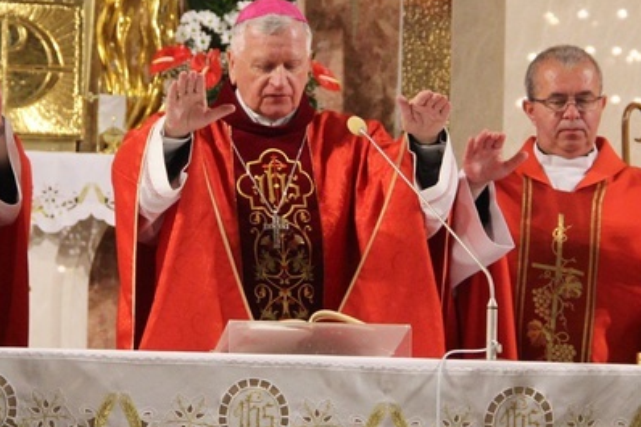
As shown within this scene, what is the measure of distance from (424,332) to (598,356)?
92 centimetres

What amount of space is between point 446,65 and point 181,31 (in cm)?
140

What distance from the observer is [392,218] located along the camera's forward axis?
33.1 ft

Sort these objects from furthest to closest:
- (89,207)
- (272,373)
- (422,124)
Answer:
(89,207)
(422,124)
(272,373)

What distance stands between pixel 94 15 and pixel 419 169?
462cm

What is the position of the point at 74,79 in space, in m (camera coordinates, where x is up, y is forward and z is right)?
(0.53, 14.21, -0.97)

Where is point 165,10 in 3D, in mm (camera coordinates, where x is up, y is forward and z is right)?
(824, 14544, -631)

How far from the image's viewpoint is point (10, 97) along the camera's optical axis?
46.4 feet

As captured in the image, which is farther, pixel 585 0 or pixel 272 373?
pixel 585 0

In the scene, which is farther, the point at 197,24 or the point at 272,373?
the point at 197,24

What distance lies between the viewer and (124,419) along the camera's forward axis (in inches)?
287

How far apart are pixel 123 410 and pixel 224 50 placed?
7073mm

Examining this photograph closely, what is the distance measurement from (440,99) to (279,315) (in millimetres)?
1002

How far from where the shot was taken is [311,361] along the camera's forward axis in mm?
7317

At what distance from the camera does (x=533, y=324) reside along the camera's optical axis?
35.6 feet

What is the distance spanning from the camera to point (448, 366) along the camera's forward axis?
7352mm

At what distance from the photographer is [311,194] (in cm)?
1071

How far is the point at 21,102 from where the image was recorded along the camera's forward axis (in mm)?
14145

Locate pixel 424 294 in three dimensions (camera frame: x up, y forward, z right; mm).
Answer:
(-224, 9948, 289)

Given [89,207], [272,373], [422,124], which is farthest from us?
[89,207]

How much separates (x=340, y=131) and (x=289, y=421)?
3.73 m

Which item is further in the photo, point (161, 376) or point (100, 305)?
point (100, 305)

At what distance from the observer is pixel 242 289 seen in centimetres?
1021
